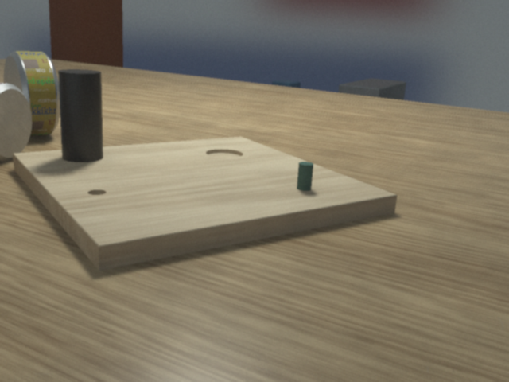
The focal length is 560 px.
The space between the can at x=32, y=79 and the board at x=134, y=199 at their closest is 93 millimetres.
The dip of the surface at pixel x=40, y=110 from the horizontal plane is 76°.
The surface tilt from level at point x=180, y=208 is 0°.
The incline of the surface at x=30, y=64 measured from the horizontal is 39°.
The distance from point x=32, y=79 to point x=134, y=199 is 249 millimetres.
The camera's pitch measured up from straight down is 73°.
